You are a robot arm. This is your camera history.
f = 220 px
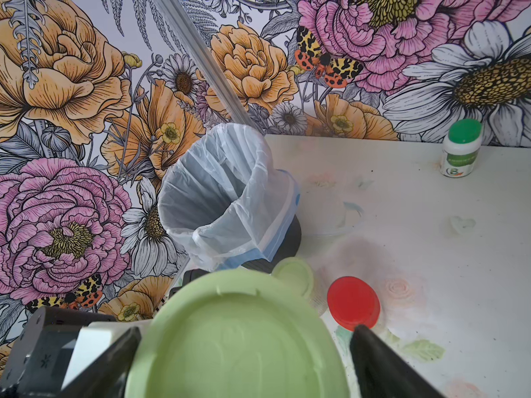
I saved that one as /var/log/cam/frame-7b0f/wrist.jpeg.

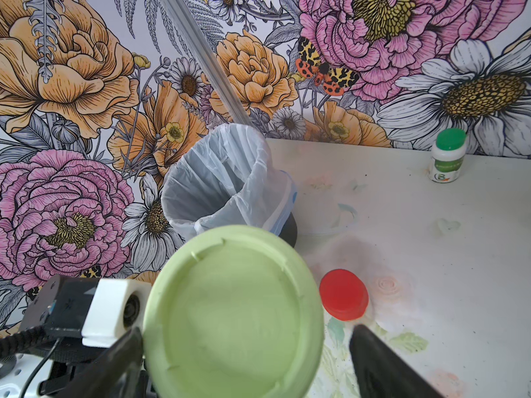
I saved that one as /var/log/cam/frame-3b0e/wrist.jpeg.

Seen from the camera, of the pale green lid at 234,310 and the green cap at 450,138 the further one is the green cap.
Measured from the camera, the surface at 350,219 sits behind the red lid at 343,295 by 20.3 cm.
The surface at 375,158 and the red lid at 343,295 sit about 39.2 cm from each other.
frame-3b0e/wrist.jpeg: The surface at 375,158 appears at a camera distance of 61.4 cm.
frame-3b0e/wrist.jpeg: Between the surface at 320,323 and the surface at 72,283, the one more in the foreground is the surface at 320,323.
